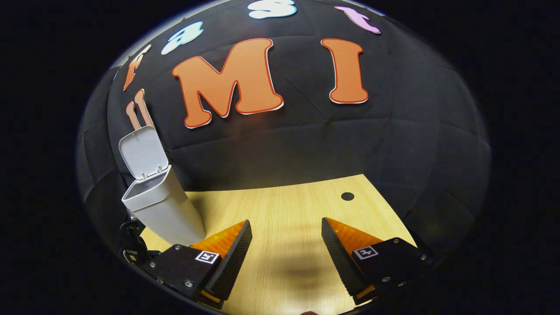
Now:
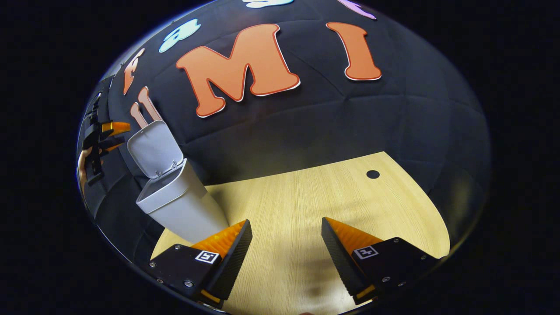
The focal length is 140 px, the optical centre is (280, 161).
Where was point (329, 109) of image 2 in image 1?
[309, 130]
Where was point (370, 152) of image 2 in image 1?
[349, 174]
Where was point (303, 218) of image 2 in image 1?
[274, 233]
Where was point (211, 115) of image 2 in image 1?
[198, 127]
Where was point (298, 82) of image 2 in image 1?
[281, 103]
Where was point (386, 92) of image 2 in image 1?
[371, 115]
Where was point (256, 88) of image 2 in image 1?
[241, 106]
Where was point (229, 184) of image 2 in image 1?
[209, 193]
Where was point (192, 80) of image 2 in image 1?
[184, 90]
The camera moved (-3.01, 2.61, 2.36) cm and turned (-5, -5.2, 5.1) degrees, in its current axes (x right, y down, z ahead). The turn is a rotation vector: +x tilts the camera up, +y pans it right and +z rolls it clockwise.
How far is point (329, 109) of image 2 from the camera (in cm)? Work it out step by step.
Same point in image 1: (309, 130)
Lens distortion: too large to triangulate
Estimated depth ≈ 39.0 cm
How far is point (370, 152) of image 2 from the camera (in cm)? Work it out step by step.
Same point in image 1: (349, 174)
Lens distortion: too large to triangulate
Estimated depth ≈ 48.7 cm
